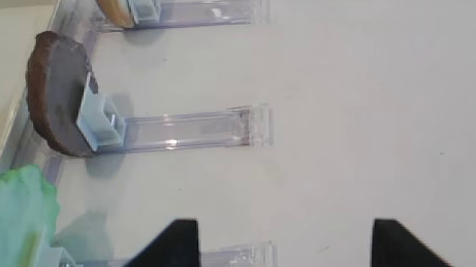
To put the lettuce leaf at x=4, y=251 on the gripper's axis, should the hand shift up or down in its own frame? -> Down
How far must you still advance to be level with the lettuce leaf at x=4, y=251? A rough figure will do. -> Approximately 13 centimetres
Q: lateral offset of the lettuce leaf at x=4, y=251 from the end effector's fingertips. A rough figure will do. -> 15 centimetres to the left
